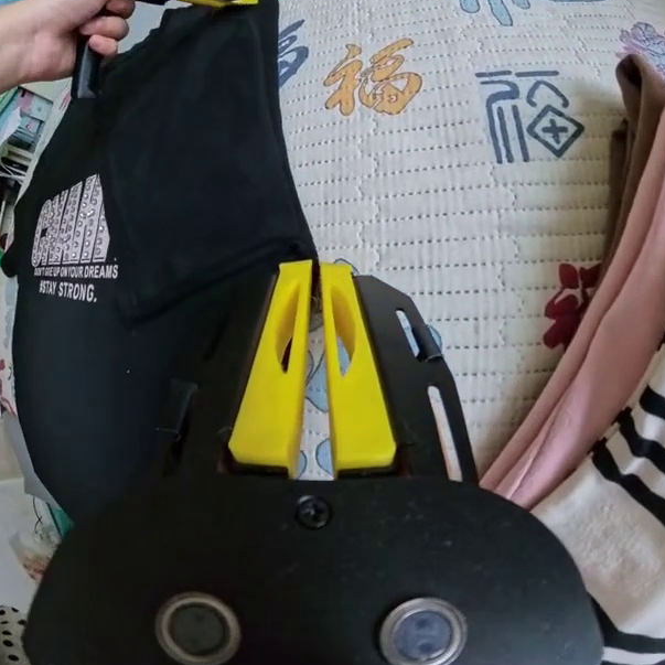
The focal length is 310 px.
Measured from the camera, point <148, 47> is 0.218 m away.
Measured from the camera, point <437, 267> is 0.141 m away.
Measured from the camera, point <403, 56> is 0.136 m away.
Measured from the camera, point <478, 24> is 0.116 m away.
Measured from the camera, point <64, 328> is 0.261 m away.
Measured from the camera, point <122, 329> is 0.213 m away.
